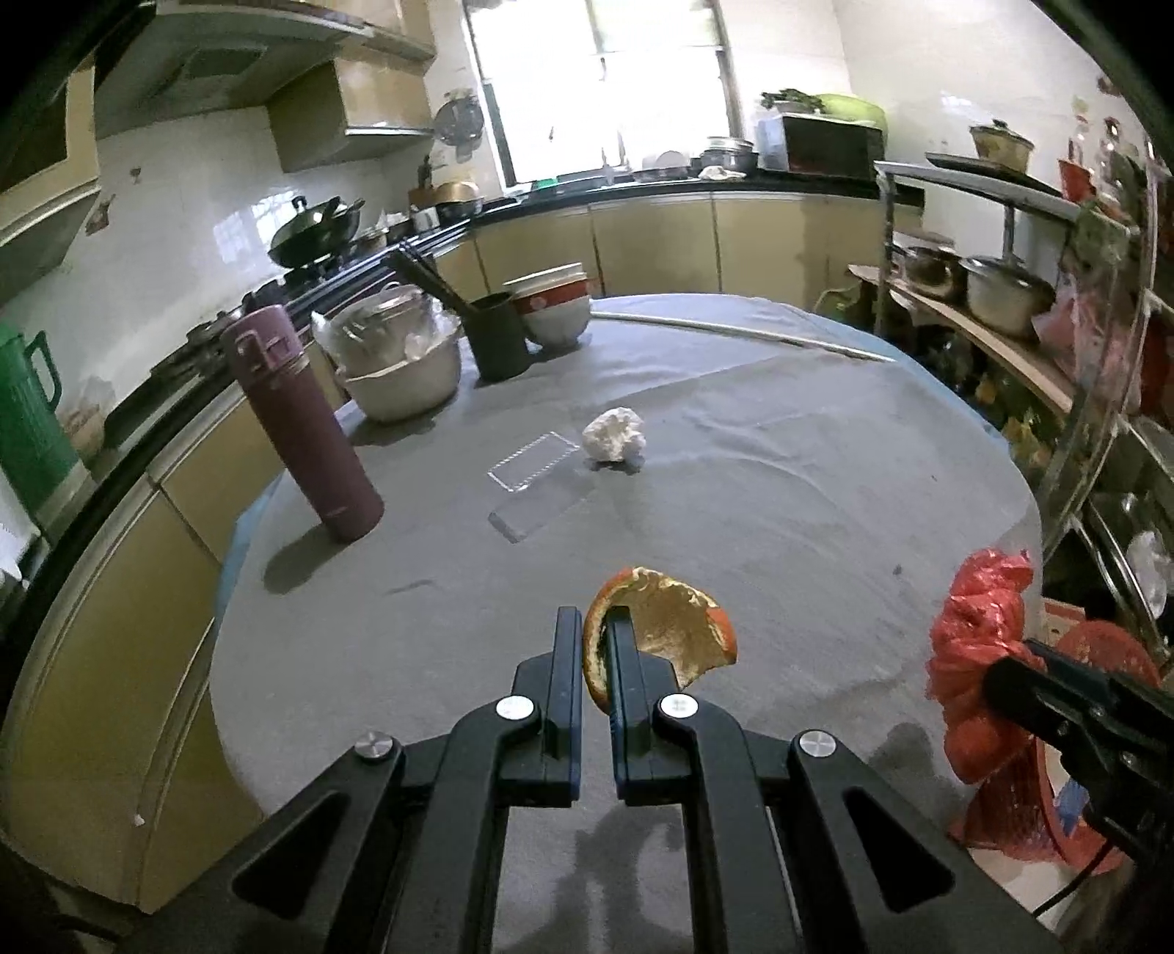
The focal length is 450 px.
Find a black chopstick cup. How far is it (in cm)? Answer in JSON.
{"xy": [501, 338], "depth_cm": 54.3}
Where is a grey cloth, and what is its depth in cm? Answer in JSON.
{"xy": [771, 514], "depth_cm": 31.4}
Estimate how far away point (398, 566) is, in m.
0.35
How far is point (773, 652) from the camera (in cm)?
23.6
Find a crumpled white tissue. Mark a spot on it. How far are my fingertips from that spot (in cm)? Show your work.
Where the fingertips would meet: at (584, 621), depth ≈ 13.1 cm
Crumpled white tissue: at (615, 435), depth ≈ 38.2 cm
Forward = object depth - fingertip depth = 38.2 - 13.1 = 25.1 cm
Right of the fingertips ≈ 2.6 cm
Down from the fingertips ≈ -9.3 cm
Distance = √(forward² + right² + down²) = √(25.1² + 2.6² + (-9.3)²) = 26.9 cm
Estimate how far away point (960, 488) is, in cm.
28.3
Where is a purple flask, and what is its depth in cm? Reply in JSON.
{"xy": [301, 426], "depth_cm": 31.0}
